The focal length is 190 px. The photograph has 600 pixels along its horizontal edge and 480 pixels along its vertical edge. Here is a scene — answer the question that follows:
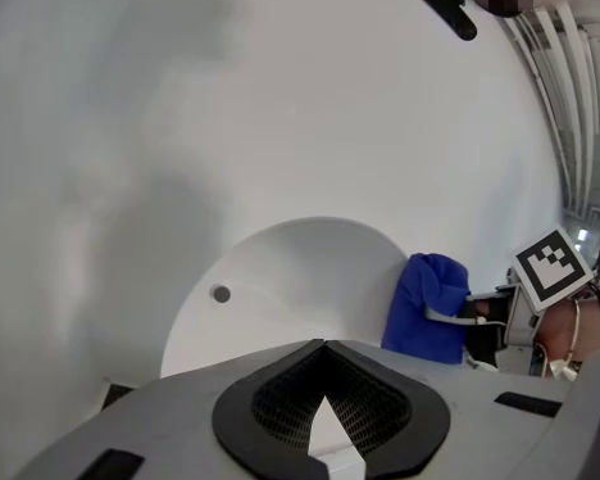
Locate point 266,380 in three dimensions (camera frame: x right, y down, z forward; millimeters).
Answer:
(-14, 53, 63)

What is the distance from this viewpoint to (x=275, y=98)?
38.2 centimetres

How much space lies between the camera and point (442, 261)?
21.9 centimetres

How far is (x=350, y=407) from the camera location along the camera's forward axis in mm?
76

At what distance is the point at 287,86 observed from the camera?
0.385 m

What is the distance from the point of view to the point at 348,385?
7.9cm

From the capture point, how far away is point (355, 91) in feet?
1.354

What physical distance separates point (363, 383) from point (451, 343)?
0.197 meters

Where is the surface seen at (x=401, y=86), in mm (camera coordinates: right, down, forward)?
(287, -455, 437)

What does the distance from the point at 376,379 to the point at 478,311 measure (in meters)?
0.177

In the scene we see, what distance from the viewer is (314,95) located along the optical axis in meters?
0.396

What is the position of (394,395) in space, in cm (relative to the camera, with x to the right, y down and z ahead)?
(3.2, 5.5, 5.2)

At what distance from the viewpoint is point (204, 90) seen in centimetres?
35.5

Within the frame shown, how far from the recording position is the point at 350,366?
0.254ft
